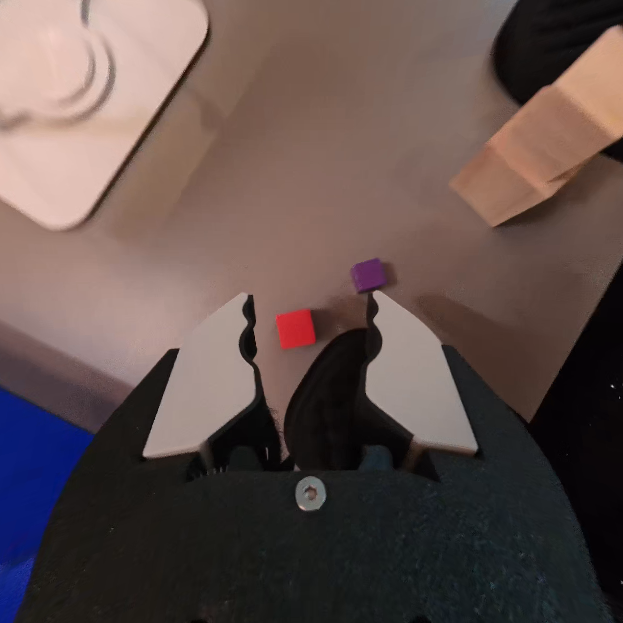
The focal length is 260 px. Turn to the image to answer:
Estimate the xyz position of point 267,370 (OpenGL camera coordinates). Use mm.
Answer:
(-35, -47, -209)

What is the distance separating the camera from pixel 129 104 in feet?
0.708

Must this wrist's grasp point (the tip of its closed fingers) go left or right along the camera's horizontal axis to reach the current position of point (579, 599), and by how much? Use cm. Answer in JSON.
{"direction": "right", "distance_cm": 4.2}

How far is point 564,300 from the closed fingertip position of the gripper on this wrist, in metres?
0.207

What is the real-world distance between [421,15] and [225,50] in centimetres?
16.5

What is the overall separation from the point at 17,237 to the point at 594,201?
469mm

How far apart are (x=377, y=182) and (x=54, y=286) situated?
0.278 metres

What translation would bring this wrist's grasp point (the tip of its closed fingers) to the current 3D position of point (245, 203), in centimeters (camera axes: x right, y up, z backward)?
(-5.4, 8.0, -7.0)

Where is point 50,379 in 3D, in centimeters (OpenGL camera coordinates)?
(-21.1, -5.5, -21.1)

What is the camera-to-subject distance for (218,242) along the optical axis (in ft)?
0.701

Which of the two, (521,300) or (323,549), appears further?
(521,300)

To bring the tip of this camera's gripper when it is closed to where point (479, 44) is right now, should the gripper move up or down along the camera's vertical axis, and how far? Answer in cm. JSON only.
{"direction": "up", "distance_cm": 20.9}

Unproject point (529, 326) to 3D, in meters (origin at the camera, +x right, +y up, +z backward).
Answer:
(0.170, -0.012, -0.205)

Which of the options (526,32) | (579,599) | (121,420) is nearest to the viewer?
(579,599)

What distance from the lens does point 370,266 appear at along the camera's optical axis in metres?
0.190

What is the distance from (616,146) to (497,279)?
0.133 metres

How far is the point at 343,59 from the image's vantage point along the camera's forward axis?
0.216 metres

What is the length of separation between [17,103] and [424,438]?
1.192ft

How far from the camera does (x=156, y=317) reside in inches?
8.35

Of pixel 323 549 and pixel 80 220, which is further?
pixel 80 220

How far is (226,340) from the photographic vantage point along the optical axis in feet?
0.310

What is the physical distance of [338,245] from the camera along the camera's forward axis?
0.211m

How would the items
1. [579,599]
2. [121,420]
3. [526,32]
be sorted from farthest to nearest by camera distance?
[526,32] → [121,420] → [579,599]

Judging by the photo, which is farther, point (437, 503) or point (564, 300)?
point (564, 300)

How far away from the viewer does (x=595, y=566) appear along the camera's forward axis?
19.8cm

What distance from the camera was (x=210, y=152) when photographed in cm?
21.6

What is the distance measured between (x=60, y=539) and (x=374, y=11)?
0.350 meters
